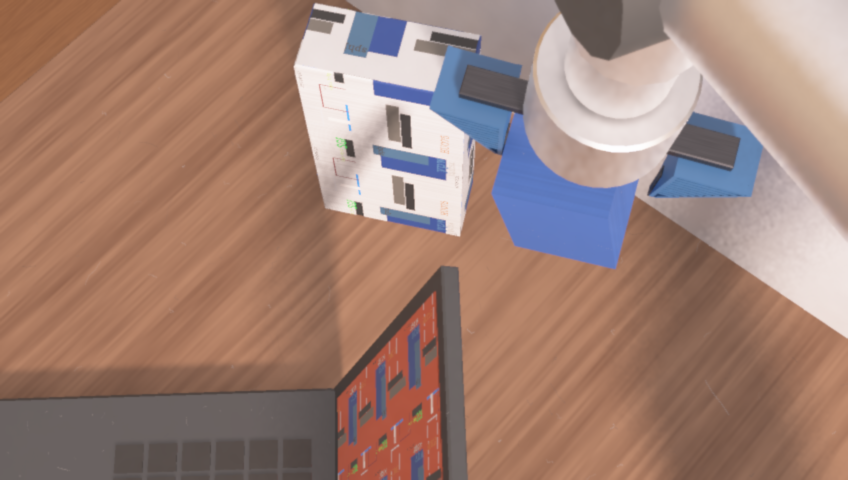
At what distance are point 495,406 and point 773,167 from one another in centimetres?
20.8

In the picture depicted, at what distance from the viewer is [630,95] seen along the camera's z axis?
0.405 m

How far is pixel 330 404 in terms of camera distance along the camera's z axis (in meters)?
0.670

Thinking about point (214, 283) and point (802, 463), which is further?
point (214, 283)

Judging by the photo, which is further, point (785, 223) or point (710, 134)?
point (785, 223)

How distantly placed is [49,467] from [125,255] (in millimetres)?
137

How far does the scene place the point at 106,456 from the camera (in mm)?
660

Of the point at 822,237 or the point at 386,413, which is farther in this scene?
the point at 822,237

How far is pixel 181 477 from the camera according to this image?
2.146 feet

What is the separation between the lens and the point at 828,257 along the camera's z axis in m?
0.638

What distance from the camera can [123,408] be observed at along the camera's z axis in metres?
0.671

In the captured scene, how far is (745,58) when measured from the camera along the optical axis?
0.897 feet

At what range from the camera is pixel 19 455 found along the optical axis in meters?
0.661

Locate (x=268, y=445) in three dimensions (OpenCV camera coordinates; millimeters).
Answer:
(-88, 116, 660)

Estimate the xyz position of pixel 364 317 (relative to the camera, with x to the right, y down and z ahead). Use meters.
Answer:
(-0.036, 0.047, 0.703)

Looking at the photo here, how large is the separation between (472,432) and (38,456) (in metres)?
0.247

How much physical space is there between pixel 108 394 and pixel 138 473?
0.056m
